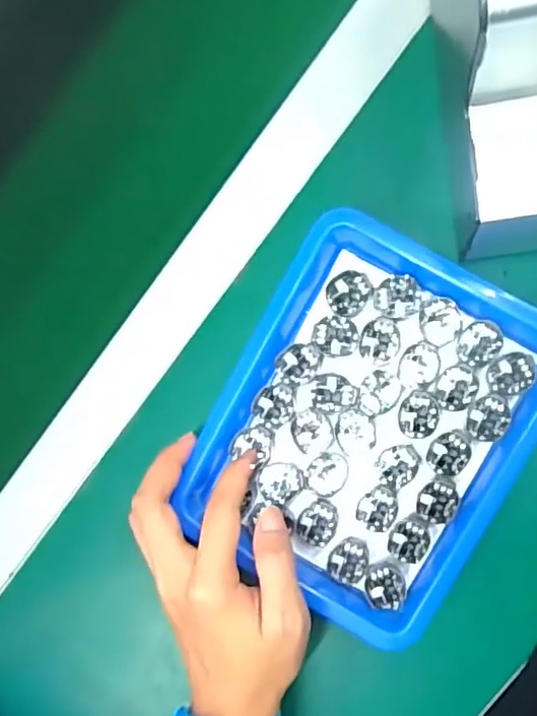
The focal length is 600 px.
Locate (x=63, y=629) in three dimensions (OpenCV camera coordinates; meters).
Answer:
(-0.148, 0.204, 0.438)

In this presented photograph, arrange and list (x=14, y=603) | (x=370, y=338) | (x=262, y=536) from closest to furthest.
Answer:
1. (x=262, y=536)
2. (x=370, y=338)
3. (x=14, y=603)

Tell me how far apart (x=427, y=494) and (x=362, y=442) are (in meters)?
0.05

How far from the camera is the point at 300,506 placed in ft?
1.19

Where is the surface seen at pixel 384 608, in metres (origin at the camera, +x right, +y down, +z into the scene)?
(0.072, 0.156, 0.342)

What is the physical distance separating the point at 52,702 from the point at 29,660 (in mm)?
39

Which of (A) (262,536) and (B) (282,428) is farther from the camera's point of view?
(B) (282,428)

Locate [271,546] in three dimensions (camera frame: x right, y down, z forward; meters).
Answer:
(0.003, 0.106, 0.320)

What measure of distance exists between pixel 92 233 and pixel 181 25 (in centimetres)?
13.8

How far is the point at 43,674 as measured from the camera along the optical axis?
43.7cm

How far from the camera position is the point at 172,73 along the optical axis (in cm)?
42.4

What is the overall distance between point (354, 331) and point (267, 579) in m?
0.15

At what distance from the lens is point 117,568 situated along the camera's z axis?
0.43 metres

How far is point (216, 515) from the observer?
329mm

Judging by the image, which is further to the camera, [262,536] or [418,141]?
[418,141]

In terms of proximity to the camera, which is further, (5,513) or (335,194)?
(5,513)

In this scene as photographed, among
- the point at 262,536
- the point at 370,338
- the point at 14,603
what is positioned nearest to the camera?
the point at 262,536

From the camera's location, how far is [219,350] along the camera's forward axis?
0.41 metres

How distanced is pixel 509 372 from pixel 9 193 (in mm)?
343

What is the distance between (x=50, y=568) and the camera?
42.6 centimetres

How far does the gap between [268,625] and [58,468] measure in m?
0.21

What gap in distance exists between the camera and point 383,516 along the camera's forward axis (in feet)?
1.15

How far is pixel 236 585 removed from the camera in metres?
0.31
